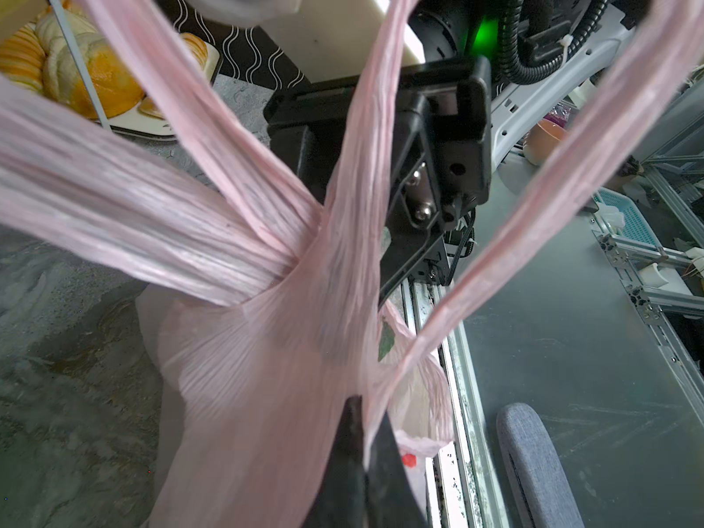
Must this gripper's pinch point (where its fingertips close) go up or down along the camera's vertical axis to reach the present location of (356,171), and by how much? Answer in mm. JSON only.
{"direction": "up", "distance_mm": 73}

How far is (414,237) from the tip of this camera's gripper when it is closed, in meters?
0.073

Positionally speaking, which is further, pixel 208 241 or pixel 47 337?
pixel 47 337

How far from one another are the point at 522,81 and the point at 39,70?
0.548 metres

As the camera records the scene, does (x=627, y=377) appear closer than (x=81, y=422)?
No

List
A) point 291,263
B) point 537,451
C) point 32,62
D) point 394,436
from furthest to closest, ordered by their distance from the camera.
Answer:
point 32,62 > point 537,451 > point 291,263 > point 394,436

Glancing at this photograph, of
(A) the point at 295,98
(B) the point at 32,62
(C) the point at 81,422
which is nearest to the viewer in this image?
(A) the point at 295,98

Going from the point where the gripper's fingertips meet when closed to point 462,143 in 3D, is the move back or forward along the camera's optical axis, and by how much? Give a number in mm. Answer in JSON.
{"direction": "forward", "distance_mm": 20}

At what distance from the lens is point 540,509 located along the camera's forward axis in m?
0.297

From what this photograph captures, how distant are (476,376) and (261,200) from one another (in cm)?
37.9

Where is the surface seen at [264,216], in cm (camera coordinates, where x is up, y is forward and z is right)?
(1.5, 9.6, -2.8)

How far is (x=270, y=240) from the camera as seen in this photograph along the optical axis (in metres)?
0.099

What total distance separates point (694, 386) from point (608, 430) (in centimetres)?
26.5

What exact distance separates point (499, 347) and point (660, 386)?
1.046ft

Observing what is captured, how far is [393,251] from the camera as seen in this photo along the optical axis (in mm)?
134

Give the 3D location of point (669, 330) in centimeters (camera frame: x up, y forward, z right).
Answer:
(-12.2, 55.6, 62.8)

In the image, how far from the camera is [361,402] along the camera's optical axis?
0.089 m

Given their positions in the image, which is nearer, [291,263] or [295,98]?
[291,263]

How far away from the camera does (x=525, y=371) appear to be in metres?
0.409

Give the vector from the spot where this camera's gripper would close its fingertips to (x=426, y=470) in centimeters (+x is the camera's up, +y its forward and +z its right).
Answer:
(-15.3, 21.7, 7.3)

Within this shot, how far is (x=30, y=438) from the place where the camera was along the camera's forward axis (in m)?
0.249

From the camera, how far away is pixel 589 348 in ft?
1.532

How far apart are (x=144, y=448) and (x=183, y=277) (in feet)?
0.836

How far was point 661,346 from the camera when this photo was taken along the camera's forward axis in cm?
52.4

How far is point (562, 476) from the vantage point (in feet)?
1.060

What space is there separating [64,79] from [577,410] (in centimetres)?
77.2

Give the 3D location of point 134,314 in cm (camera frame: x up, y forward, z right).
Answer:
(-4.6, 31.0, -21.5)
